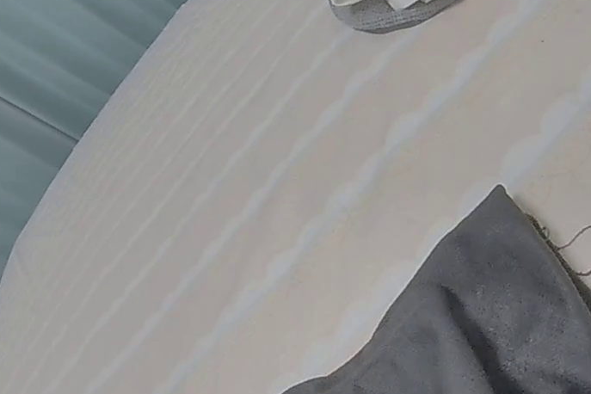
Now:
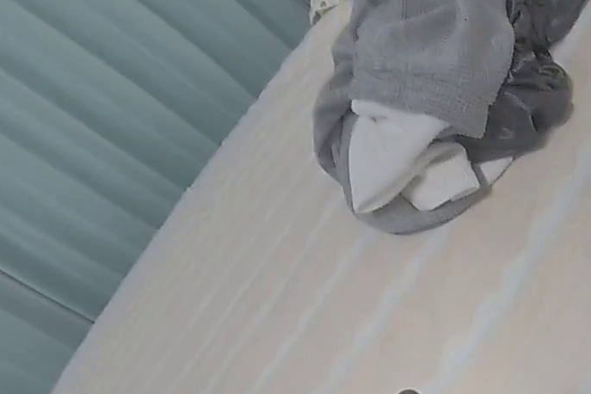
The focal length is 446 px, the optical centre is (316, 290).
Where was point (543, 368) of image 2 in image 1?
[475, 141]
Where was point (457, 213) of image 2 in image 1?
[429, 15]
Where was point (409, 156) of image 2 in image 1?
out of view
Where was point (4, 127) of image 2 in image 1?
out of view
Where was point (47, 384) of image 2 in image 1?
[34, 205]
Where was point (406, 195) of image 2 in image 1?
out of view
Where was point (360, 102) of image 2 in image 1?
out of view
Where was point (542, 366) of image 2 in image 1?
[475, 139]
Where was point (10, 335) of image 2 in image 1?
out of view
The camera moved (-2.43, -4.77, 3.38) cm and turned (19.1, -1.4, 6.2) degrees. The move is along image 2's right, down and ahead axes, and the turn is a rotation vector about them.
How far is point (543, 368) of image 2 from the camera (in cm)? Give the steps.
In image 1: (475, 141)
Lens distortion: too large to triangulate
Depth ≈ 19.6 cm
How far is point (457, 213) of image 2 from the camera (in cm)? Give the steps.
In image 1: (429, 15)
Lens distortion: too large to triangulate
Depth ≈ 29.5 cm
